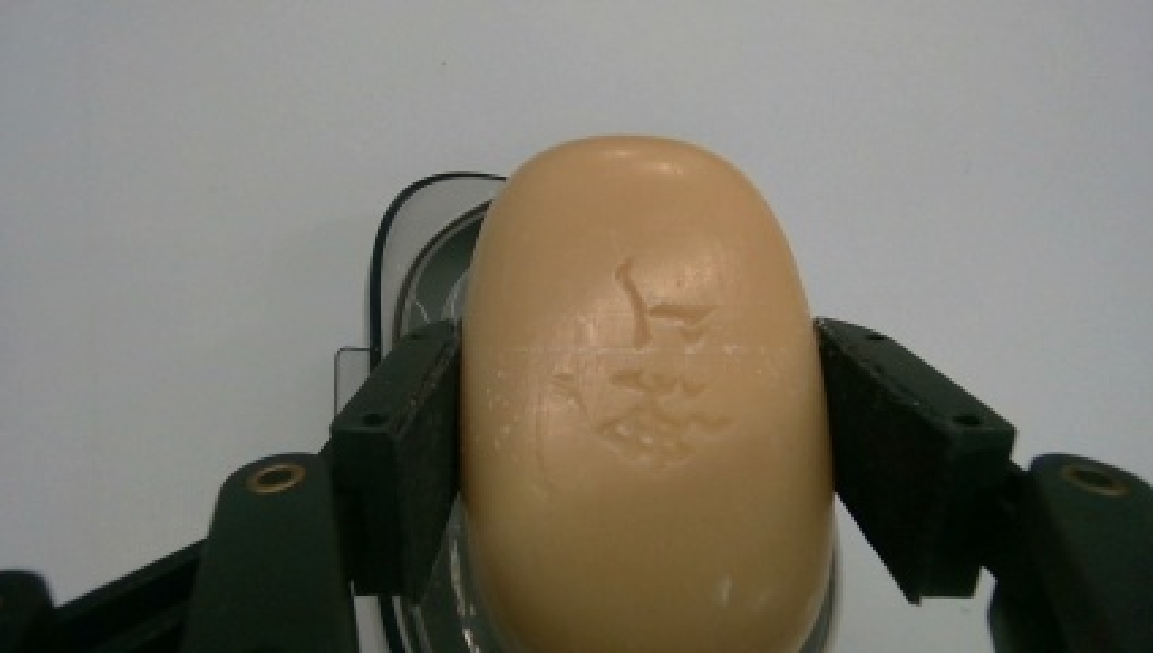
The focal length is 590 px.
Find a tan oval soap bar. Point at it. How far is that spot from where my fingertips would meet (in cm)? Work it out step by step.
Where the fingertips would meet: pixel (627, 366), depth ≈ 11.4 cm
Tan oval soap bar: pixel (645, 469), depth ≈ 7.9 cm
Ahead = object depth - fingertip depth = 7.9 - 11.4 = -3.5 cm
Right of the fingertips ≈ 0.0 cm
Down from the fingertips ≈ 1.2 cm
Total distance = √(ahead² + right² + down²) = √((-3.5)² + 0.0² + 1.2²) = 3.7 cm
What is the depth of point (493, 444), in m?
0.083
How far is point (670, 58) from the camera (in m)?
0.249
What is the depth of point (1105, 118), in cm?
25.1
